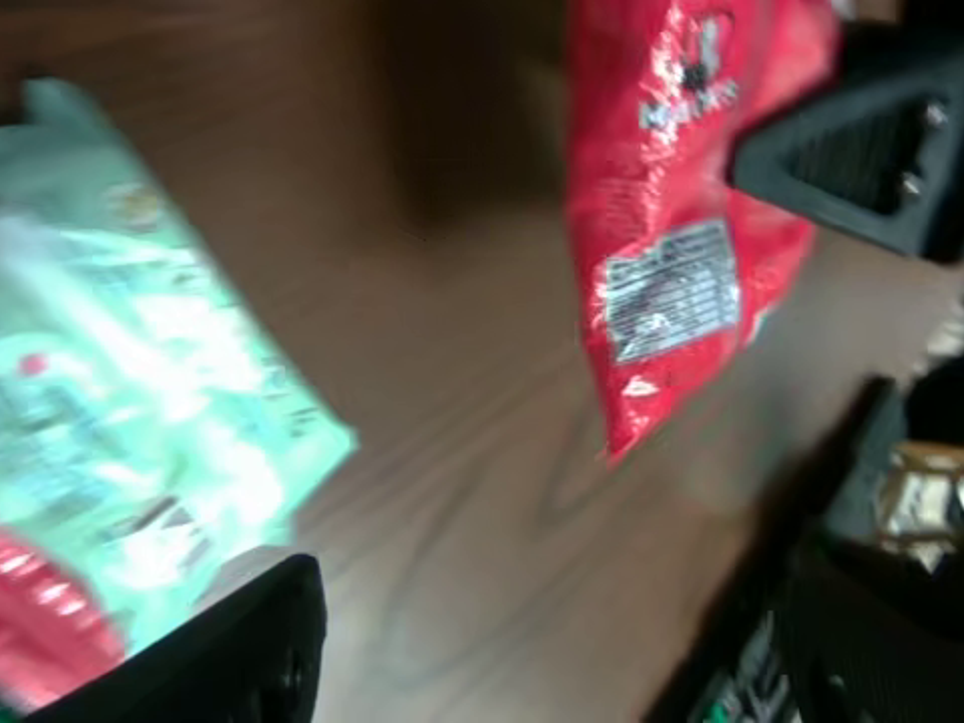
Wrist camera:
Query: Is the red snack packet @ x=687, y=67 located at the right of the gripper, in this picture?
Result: yes
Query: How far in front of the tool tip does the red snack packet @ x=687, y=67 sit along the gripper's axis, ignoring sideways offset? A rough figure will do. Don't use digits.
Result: four inches
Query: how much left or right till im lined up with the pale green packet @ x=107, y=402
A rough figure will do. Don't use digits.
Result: four inches to the left
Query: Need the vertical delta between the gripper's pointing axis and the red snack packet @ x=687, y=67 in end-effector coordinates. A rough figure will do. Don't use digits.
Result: three inches up
